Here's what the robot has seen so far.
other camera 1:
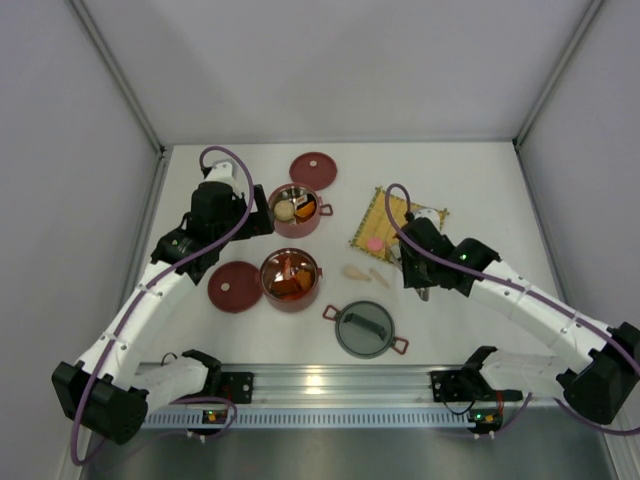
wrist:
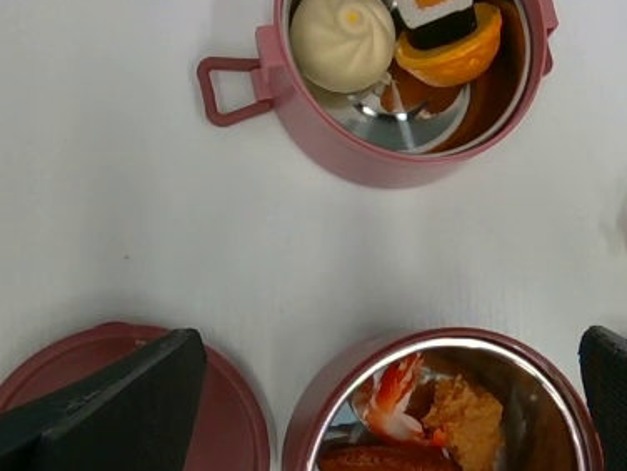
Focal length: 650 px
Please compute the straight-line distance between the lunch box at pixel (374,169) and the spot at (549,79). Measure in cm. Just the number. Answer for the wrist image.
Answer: 14.9
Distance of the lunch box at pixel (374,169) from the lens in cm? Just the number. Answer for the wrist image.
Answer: 34.5
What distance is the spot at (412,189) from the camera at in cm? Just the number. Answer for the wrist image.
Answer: 38.5
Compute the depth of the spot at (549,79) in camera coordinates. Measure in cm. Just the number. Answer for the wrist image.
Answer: 40.8
